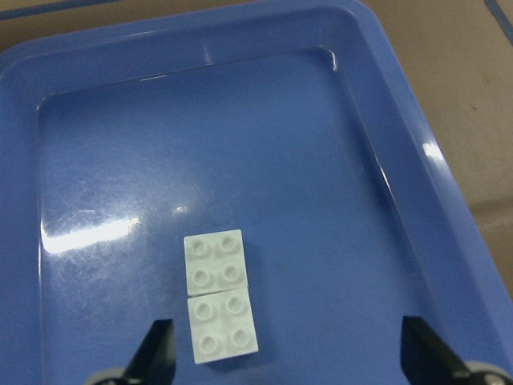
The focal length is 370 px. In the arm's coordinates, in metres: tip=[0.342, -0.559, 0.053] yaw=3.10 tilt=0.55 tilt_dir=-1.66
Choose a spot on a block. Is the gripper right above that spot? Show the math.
Block: at (223, 333)
Where the gripper would land: (277, 335)
Error right in the picture ≈ -0.029 m
Error up in the picture ≈ 0.001 m
Picture right, in the arm's axes = (cos(yaw), sin(yaw)) = (cos(3.10), sin(3.10)) = (-0.999, 0.042)
Picture up, in the arm's axes = (-sin(yaw), cos(yaw)) = (-0.042, -0.999)
Move = error right · picture right + error up · picture up = -0.029 · (-0.999, 0.042) + 0.001 · (-0.042, -0.999) = (0.029, -0.002) m
Target = tip + move = (0.342, -0.559) + (0.029, -0.002) = (0.371, -0.561) m
Length of the move = √(0.029² + (-0.002)²) = 0.029 m
Lined up (within 0.02 m)? 0.029 ≥ 0.02, so no
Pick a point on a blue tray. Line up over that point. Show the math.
Blue tray: at (266, 119)
Where the gripper would land: (277, 335)
Error right in the picture ≈ -0.003 m
Error up in the picture ≈ 0.140 m
Picture right, in the arm's axes = (cos(yaw), sin(yaw)) = (cos(3.10), sin(3.10)) = (-0.999, 0.042)
Picture up, in the arm's axes = (-sin(yaw), cos(yaw)) = (-0.042, -0.999)
Move = error right · picture right + error up · picture up = -0.003 · (-0.999, 0.042) + 0.140 · (-0.042, -0.999) = (-0.003, -0.140) m
Target = tip + move = (0.342, -0.559) + (-0.003, -0.140) = (0.339, -0.699) m
Length of the move = √((-0.003)² + (-0.140)²) = 0.140 m
Lined up already (within 0.02 m)? 0.140 ≥ 0.02, so no
